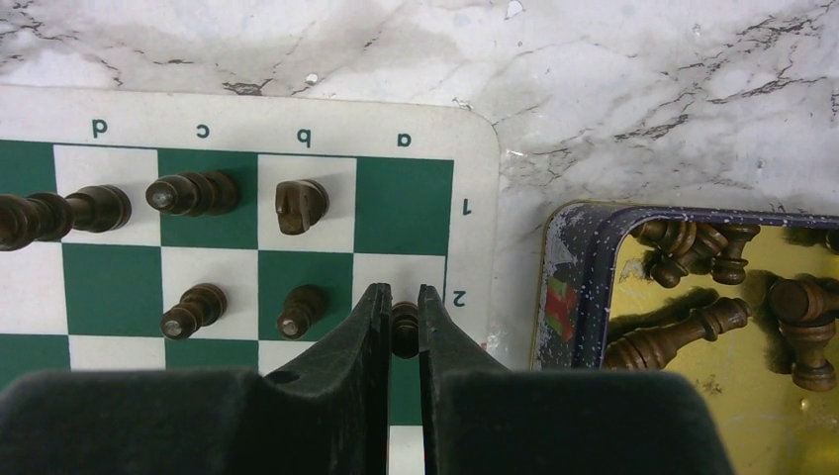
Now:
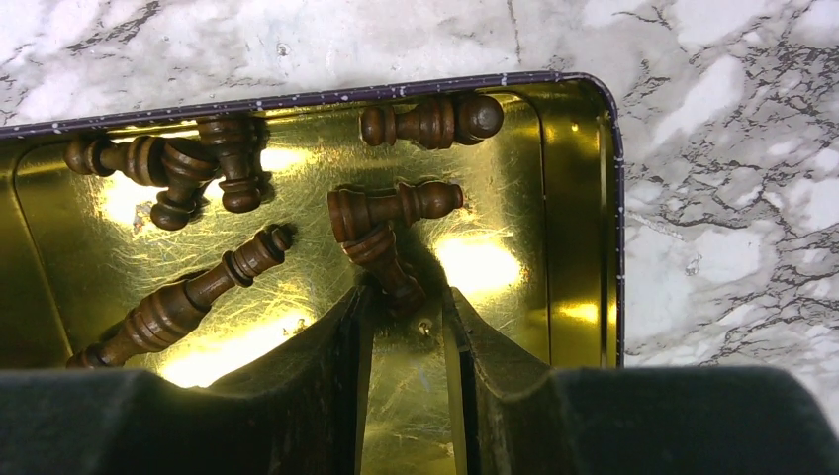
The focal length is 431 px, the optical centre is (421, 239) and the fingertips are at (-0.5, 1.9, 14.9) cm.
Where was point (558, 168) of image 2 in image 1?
out of view
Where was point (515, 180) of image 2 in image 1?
out of view
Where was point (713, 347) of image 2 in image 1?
out of view
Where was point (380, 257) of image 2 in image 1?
[822, 341]
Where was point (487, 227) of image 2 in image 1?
out of view
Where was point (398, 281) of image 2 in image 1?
[817, 362]
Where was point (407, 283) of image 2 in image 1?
[826, 367]
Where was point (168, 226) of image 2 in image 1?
[671, 283]
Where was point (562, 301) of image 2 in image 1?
out of view
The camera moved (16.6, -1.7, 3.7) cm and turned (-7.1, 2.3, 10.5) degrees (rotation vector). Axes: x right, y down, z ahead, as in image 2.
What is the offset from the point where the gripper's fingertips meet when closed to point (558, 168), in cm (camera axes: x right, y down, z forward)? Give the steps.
In image 1: out of view, so can't triangulate
Depth: about 13.9 cm
Right of the camera = (x - centre x) * depth / focal length = (558 - 421) * 13.9 / 431 = 4.4 cm
Down from the camera = (y - centre y) * depth / focal length = (168 - 239) * 13.9 / 431 = -2.3 cm
Offset = (right, down, depth) - fingertips = (4.4, -2.3, 13.9) - (-0.5, 1.9, 14.9) = (4.9, -4.2, -1.0) cm
Between the fingers? no
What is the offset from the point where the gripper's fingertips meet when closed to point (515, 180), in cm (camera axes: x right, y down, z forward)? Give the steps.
In image 1: out of view, so can't triangulate
Depth: about 15.0 cm
Right of the camera = (x - centre x) * depth / focal length = (515 - 421) * 15.0 / 431 = 3.3 cm
Down from the camera = (y - centre y) * depth / focal length = (180 - 239) * 15.0 / 431 = -2.1 cm
Offset = (right, down, depth) - fingertips = (3.3, -2.1, 15.0) - (-0.5, 1.9, 14.9) = (3.8, -4.0, 0.1) cm
Between the fingers? no
